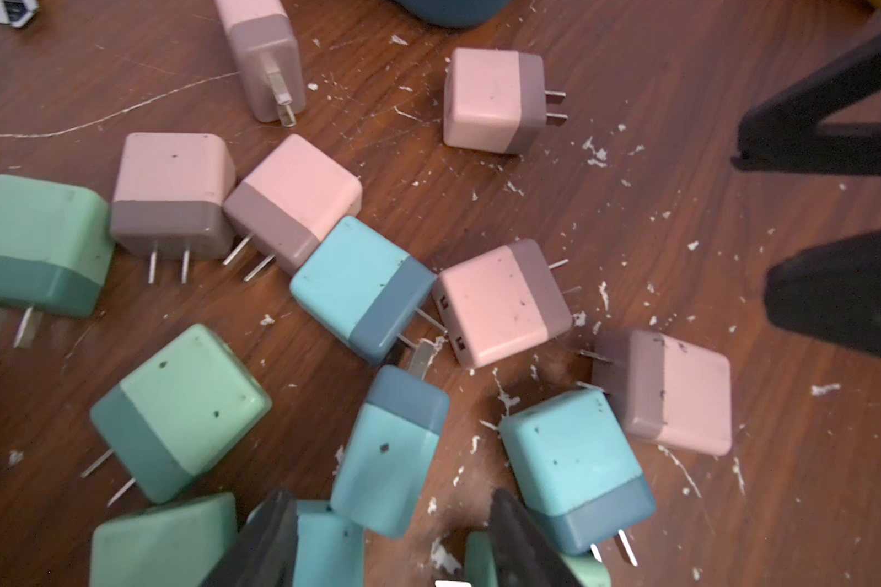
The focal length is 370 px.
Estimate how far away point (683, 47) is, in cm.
23.8
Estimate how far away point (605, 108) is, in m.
0.217
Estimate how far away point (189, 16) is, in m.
0.202
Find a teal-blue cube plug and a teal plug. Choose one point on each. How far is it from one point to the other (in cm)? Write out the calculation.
Teal-blue cube plug: pixel (579, 473), depth ≈ 13.7 cm
Teal plug: pixel (383, 468), depth ≈ 11.7 cm
Difference in the image plane ≈ 7.3 cm
Depth difference = 13.7 - 11.7 = 2.0 cm
Total distance = sqrt(difference in the image plane^2 + depth difference^2) = sqrt(7.3^2 + 2.0^2) = 7.6 cm
